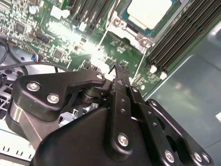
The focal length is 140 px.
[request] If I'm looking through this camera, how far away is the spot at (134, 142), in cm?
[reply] 7.3cm from the camera.
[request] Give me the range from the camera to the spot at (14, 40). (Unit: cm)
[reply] About 19.5cm from the camera.
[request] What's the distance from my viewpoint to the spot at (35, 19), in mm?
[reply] Roughly 180mm from the viewpoint.
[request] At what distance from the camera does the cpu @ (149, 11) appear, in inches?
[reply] 6.5in, roughly.
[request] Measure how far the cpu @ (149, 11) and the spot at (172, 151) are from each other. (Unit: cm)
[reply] Straight line: 15.7cm.
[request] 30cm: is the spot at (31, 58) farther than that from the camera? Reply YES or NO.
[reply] NO
